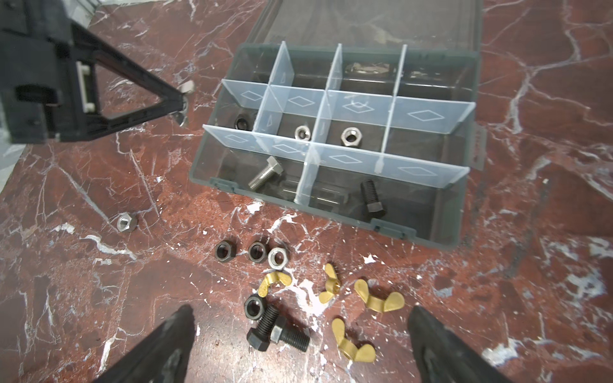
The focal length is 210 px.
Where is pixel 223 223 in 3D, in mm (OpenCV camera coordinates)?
(-102, 40, 298)

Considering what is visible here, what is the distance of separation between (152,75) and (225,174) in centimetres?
16.2

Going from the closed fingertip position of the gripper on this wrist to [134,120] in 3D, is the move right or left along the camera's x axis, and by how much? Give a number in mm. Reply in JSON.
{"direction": "left", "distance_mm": 120}

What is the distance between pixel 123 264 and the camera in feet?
1.05

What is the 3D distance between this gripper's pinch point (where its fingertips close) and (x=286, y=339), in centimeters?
16.2

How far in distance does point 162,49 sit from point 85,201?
11.76 inches

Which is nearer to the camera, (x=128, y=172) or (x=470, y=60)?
(x=470, y=60)

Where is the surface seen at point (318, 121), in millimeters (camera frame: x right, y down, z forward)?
(22, -73, 237)

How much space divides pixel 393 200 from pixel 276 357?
214mm

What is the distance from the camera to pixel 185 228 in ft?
1.02

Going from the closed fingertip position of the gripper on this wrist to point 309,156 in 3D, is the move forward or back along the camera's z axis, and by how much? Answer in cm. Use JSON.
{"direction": "forward", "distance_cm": 13.7}

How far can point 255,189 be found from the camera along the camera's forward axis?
28.8cm

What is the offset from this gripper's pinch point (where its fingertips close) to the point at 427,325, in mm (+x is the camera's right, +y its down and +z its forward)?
(49, -4, -14)

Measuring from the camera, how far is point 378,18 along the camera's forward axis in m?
0.32

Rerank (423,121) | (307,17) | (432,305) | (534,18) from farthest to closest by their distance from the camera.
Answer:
(307,17)
(534,18)
(423,121)
(432,305)

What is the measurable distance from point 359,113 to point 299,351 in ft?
0.87

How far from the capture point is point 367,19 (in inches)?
12.84

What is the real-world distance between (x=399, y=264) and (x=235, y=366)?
0.21m

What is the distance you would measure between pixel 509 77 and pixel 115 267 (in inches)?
22.79

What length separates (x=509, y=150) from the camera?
0.784 ft

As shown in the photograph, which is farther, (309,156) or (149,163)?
(149,163)

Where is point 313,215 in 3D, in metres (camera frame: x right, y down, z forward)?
(0.018, 0.027, 0.272)

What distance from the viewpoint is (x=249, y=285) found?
0.27 meters

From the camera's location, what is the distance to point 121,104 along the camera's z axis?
0.41 meters

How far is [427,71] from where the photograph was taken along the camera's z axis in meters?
0.26

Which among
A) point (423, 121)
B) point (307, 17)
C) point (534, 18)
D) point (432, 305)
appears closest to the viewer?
point (432, 305)

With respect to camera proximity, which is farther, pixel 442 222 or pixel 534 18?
pixel 534 18
